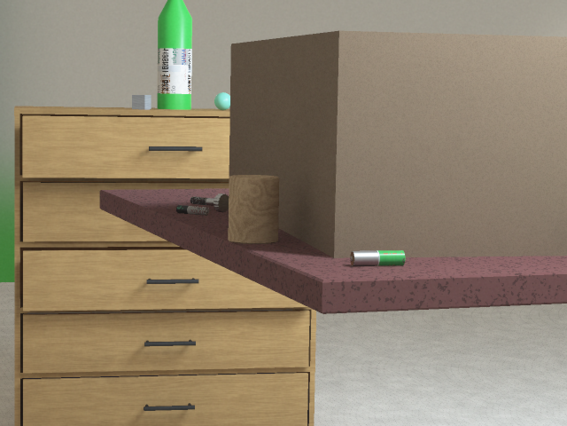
> If I drew a straight line from the battery seen at (377, 258) to the cylinder seen at (253, 209), how long would it be? [metres] A rough figure will do.
It comes to 0.2 m.
> which is deeper the bolt or the cylinder
The bolt is the more distant one.
> For this image, determine the depth of the battery seen at (377, 258). [metres] A rough figure will do.
Looks like 1.3 m.
